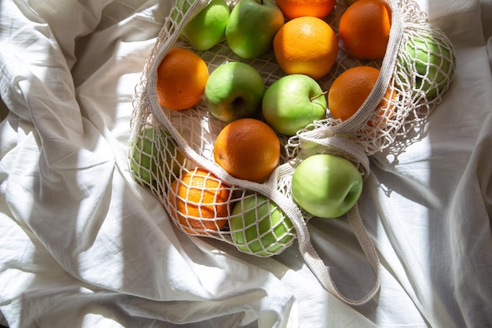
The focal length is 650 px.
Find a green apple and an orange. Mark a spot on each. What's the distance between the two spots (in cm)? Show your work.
Green apple: pixel (326, 186), depth ≈ 71.3 cm
Orange: pixel (200, 201), depth ≈ 73.5 cm
Offset across the image ≈ 14.1 cm
Depth offset = 73.5 - 71.3 = 2.2 cm
Straight-line distance = sqrt(offset across the image^2 + depth offset^2) = sqrt(14.1^2 + 2.2^2) = 14.3 cm
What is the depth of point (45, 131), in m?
0.760
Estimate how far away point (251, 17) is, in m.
0.780
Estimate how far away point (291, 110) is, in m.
0.745
